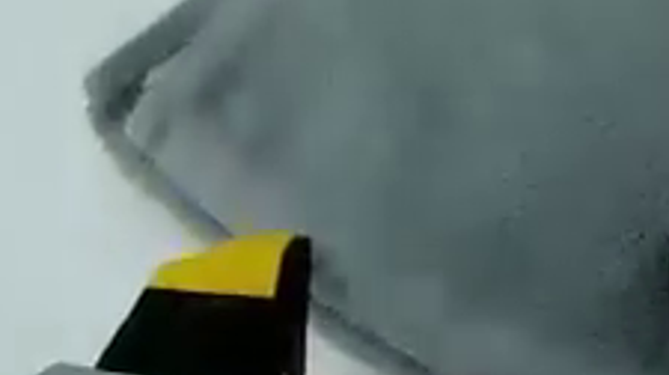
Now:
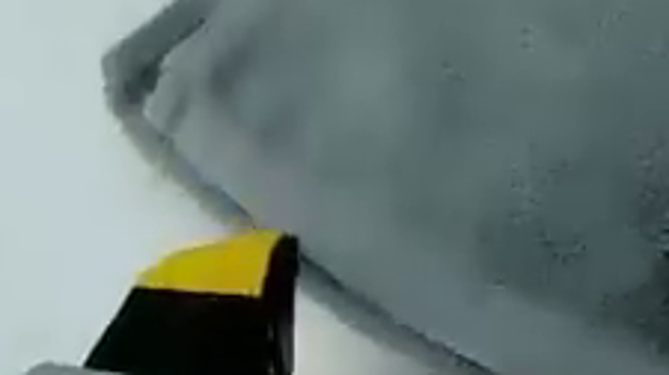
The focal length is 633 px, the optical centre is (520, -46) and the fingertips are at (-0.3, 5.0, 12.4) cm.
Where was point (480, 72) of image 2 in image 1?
[462, 87]
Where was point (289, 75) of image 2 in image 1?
[279, 89]
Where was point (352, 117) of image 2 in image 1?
[340, 129]
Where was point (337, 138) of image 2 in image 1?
[327, 150]
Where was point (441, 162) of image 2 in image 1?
[426, 174]
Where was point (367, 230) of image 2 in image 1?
[355, 243]
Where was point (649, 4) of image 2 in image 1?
[619, 30]
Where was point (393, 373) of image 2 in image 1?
out of view
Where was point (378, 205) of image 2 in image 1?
[367, 216]
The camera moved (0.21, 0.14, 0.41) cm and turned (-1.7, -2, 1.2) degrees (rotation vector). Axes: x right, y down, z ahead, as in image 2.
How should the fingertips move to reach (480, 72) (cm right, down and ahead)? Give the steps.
Match in image 1: (462, 87)
Lens distortion: small
Corrected for the turn = (462, 87) rotated by (1.7, 2, -1.2) degrees = (487, 68)
Parallax in x = 487 − 480 = 7 px, too small to triangulate
Depth ≈ 15.6 cm
Right of the camera = (x − centre x) × depth ÷ focal length = (480 − 520) × 15.6 ÷ 633 = -1.0 cm
Down from the camera = (y − centre y) × depth ÷ focal length = (72 − (-46)) × 15.6 ÷ 633 = 2.9 cm
From the fingertips = (right, down, depth) − fingertips = (-1.0, 2.9, 15.6) − (-0.3, 5.0, 12.4) = (-0.7, -2.1, 3.2) cm
Between the fingers? no
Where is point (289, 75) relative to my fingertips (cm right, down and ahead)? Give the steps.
Match in image 1: (279, 89)
Lens distortion: too large to triangulate
Depth ≈ 15.3 cm
Right of the camera ≈ -5.9 cm
Down from the camera ≈ 3.1 cm
From the fingertips = (right, down, depth) − fingertips = (-5.9, 3.1, 15.3) − (-0.3, 5.0, 12.4) = (-5.6, -1.9, 2.9) cm
Between the fingers? no
